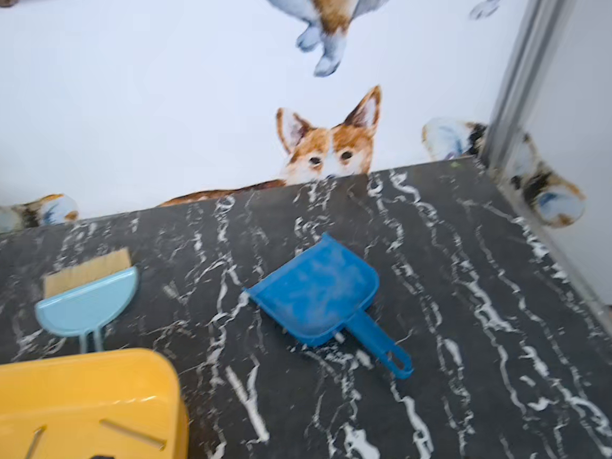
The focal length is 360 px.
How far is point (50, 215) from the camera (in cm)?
57.2
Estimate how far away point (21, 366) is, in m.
0.320
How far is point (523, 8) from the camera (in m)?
0.453
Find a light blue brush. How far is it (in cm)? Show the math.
Pixel: (88, 292)
Opposite edges: (61, 335), (106, 254)
Span in pixels = √((106 - 61)² + (335 - 254)²) = 93 px
True span ≈ 11.3 cm
Depth = focal length × true span / span in pixels = 360 × 11.3 / 93 = 43.7 cm
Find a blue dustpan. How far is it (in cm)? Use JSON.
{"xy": [319, 292], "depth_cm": 40.7}
